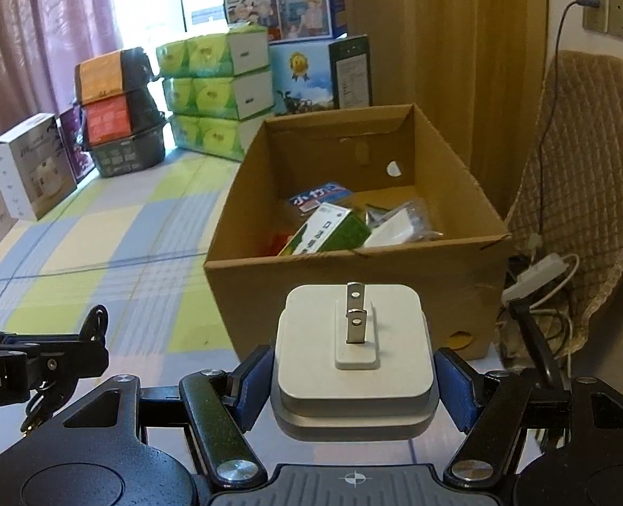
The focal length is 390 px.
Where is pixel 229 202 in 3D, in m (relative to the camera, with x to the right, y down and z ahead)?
(-0.073, -0.045, 0.350)

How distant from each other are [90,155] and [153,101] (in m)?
0.19

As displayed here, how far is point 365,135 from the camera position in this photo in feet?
1.78

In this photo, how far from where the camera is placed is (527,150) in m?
0.95

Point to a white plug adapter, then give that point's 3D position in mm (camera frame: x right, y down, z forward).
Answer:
(354, 352), at (13, 31, 124)

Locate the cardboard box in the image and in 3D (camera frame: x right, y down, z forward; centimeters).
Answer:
[356, 231], at (3.7, -1.8, 33.2)

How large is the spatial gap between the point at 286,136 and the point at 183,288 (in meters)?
0.25

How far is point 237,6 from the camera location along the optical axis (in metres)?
0.68

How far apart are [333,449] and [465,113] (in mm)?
863

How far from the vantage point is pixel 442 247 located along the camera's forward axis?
253 mm

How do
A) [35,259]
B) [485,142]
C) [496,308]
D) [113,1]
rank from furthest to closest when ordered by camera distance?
1. [113,1]
2. [485,142]
3. [35,259]
4. [496,308]

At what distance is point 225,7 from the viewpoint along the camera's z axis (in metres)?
0.69

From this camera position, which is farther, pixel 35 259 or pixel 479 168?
pixel 479 168

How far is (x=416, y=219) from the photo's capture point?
368 mm

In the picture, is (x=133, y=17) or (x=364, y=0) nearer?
(x=364, y=0)

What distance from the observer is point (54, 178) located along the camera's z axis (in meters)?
0.72

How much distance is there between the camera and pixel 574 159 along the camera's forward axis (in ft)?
2.28

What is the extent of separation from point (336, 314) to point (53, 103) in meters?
1.97

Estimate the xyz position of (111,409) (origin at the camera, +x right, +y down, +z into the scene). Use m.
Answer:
(-0.046, 0.035, 0.079)
